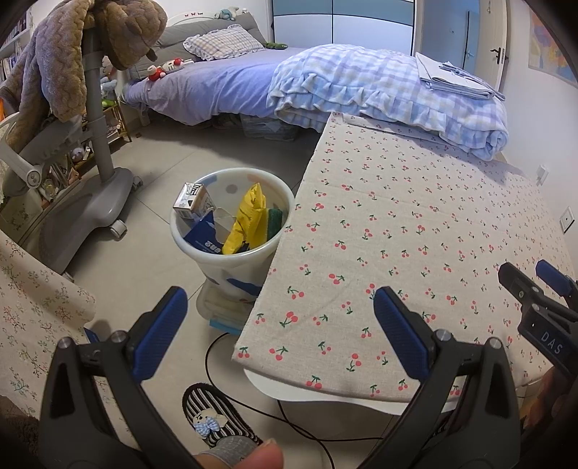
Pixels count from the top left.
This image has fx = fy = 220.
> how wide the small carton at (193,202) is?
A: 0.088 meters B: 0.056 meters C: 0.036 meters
B: 0.056 meters
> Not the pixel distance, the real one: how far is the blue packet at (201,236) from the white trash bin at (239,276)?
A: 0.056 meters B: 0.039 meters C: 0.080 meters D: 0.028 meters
C: 0.080 meters
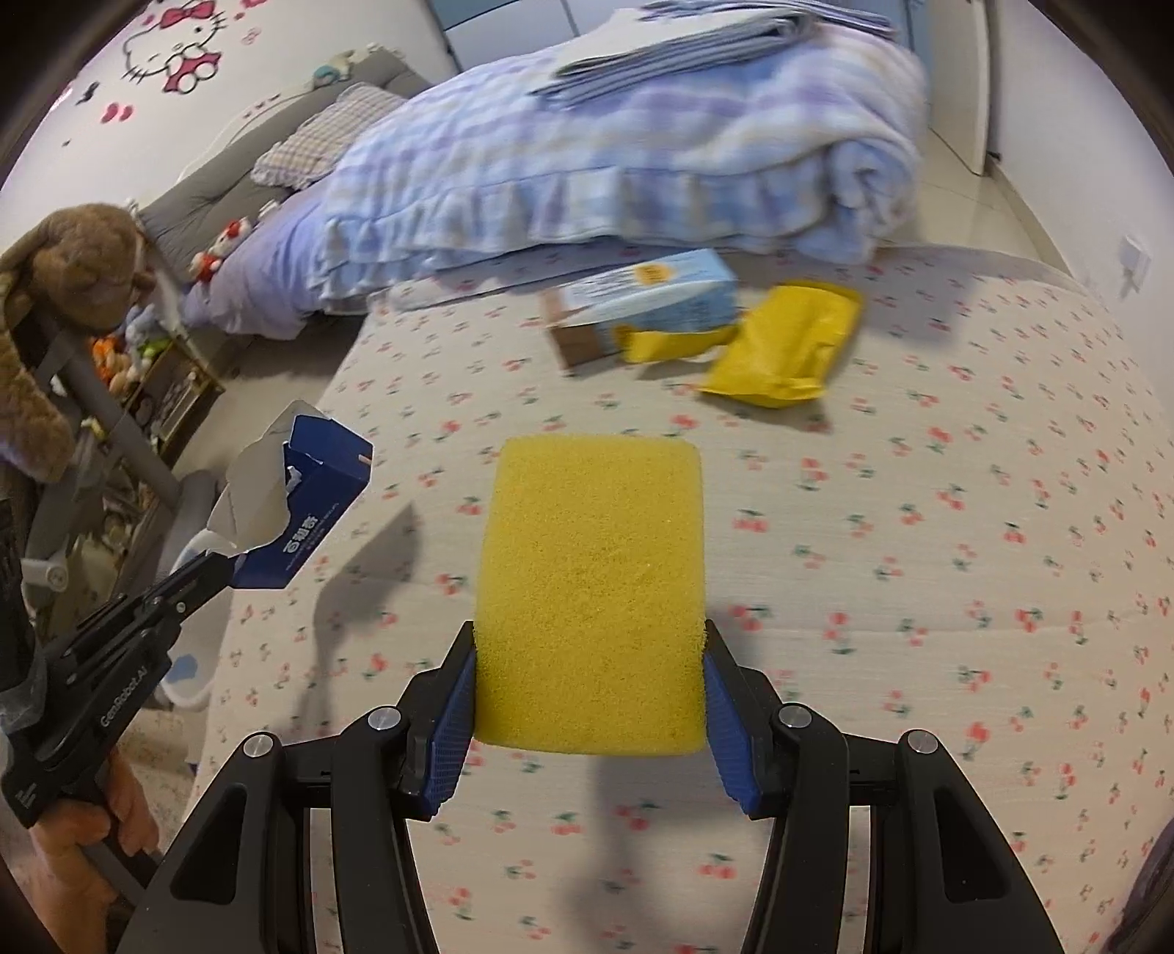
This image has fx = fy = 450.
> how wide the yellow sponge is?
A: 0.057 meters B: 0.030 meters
A: 0.057 meters
